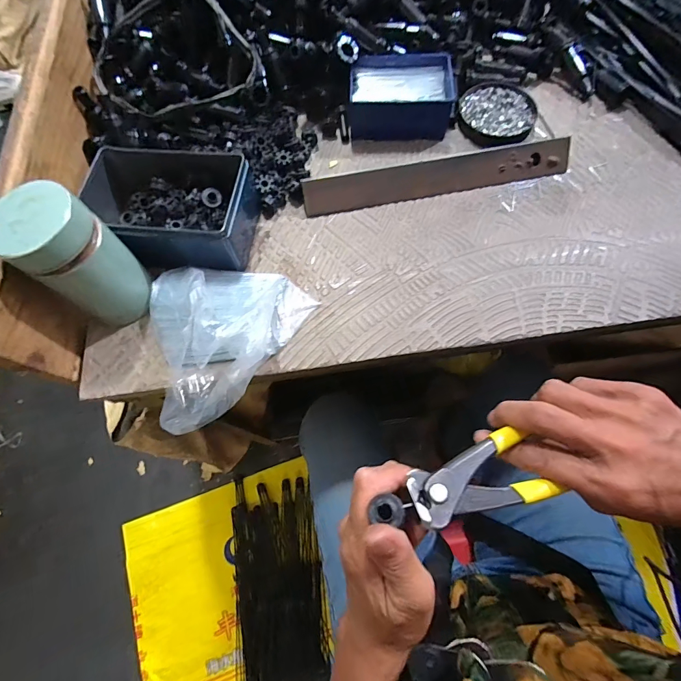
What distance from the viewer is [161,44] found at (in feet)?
1.320

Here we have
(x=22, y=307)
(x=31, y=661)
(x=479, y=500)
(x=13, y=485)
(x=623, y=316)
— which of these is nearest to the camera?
(x=479, y=500)

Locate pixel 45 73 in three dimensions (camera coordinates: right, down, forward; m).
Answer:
(-0.283, -0.255, 0.353)

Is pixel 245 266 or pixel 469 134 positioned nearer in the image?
pixel 245 266

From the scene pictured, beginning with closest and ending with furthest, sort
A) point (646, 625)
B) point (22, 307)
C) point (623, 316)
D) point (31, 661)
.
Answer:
1. point (22, 307)
2. point (623, 316)
3. point (646, 625)
4. point (31, 661)

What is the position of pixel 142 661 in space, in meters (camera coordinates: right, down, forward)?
(-0.484, 0.784, 0.900)

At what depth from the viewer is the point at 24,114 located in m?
0.328

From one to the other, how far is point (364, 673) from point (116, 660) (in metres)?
1.180

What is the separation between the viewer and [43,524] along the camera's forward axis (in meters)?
1.087

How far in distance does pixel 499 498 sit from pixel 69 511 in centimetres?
135.2

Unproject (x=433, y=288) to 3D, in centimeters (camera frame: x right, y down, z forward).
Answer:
(9.0, -5.0, 35.7)

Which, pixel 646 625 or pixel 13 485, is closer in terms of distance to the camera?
pixel 646 625

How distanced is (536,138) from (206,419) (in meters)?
0.465

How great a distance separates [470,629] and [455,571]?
0.118 metres

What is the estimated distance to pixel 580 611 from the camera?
352mm

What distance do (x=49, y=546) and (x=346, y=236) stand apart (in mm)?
1313

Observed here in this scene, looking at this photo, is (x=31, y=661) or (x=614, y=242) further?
(x=31, y=661)

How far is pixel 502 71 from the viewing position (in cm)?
44.6

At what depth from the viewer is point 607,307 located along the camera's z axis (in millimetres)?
346

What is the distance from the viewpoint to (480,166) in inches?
15.59

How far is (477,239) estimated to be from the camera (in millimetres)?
376

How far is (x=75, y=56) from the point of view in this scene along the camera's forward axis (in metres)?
0.401

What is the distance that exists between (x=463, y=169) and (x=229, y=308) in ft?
0.936
